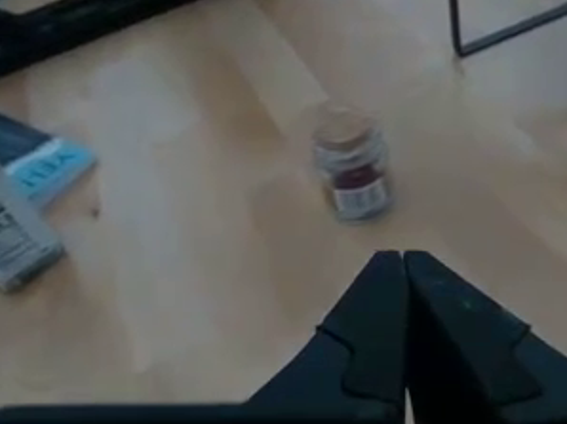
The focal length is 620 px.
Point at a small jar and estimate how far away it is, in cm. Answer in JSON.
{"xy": [349, 141], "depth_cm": 32.3}
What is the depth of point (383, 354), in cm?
6.8
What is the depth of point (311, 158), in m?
0.407
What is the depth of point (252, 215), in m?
0.380
